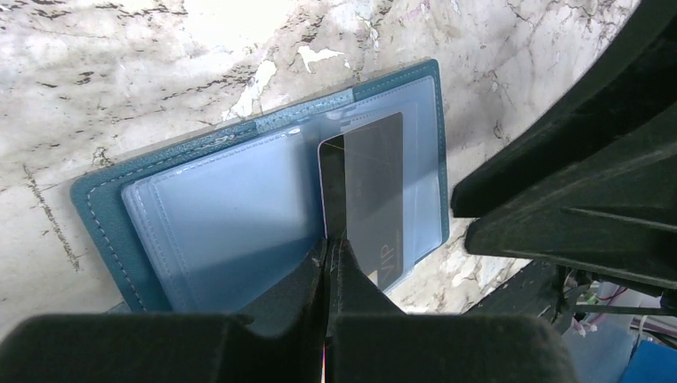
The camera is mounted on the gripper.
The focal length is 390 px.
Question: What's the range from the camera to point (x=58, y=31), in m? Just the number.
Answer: 0.099

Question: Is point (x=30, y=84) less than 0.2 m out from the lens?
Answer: Yes.

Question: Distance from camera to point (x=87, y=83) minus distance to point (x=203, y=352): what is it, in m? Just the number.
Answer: 0.073

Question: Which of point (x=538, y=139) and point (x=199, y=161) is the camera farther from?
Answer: point (x=538, y=139)

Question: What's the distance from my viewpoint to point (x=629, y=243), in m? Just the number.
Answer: 0.140

